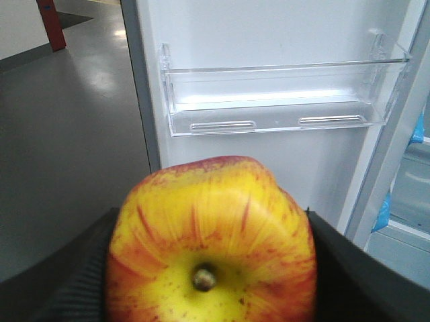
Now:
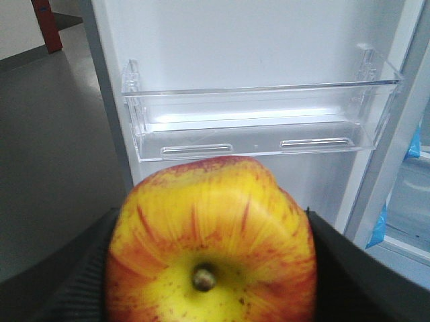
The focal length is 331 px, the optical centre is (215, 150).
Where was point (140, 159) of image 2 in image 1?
[172, 134]
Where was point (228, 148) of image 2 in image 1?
[251, 124]
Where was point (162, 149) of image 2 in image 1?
[191, 126]
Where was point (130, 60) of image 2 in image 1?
[163, 43]
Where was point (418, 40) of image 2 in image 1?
[425, 24]
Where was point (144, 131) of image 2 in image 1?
[173, 110]
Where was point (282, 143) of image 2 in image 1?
[300, 120]
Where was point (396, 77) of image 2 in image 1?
[405, 56]
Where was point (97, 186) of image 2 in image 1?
[104, 181]
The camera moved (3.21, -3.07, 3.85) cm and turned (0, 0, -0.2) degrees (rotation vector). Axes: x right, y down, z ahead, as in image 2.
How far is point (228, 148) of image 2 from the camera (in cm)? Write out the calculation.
Same point in image 1: (251, 124)
Lens distortion: small
Corrected for the turn = (251, 124) rotated by (0, 0, 0.2) degrees = (251, 124)
Shift in y = 124 - 148 = -24 px
Pixels from centre = 124 - 150 = -26 px
Depth = (focal length * move down - pixels from centre * move ahead) / shift = (331 * (-3.07) - (-26) * 3.85) / (-24) = (-1016.17 - (-100.1)) / (-24) = -916.07 / (-24) = 38.2 cm
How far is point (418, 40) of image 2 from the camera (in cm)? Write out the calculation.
Same point in image 1: (425, 24)
Lens distortion: small
Corrected for the turn = (425, 24) rotated by (0, 0, 0.2) degrees = (425, 25)
Shift in y = 25 - 40 = -15 px
Pixels from centre = 25 - 150 = -125 px
Depth = (focal length * move down - pixels from centre * move ahead) / shift = (331 * (-3.07) - (-125) * 3.85) / (-15) = (-1016.17 - (-481.25)) / (-15) = -534.92 / (-15) = 35.7 cm
